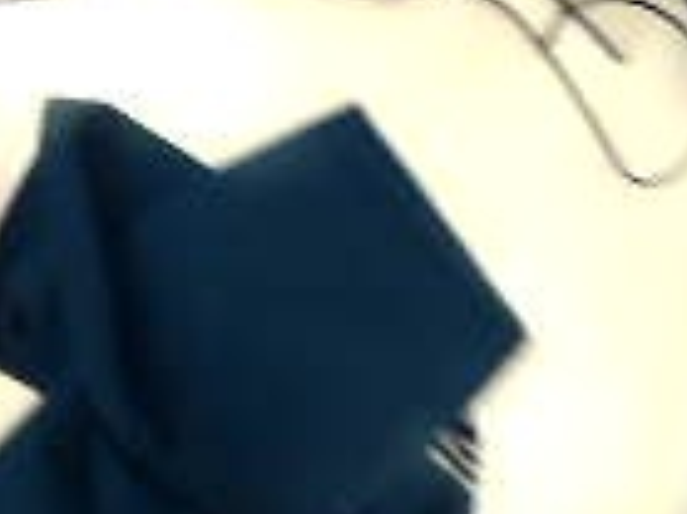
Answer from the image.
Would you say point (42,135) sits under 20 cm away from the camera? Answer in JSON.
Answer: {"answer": true}
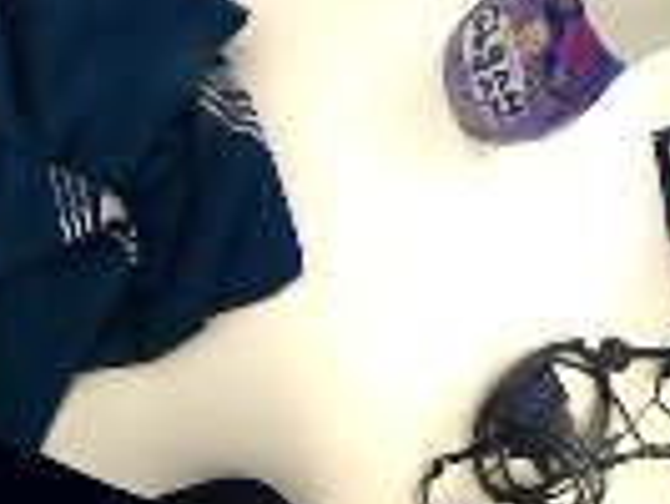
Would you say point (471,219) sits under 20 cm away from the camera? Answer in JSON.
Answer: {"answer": false}
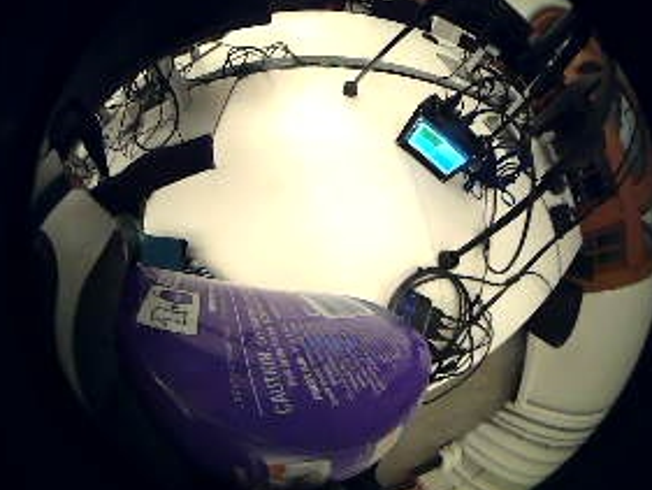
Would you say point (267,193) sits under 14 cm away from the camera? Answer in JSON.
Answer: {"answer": false}
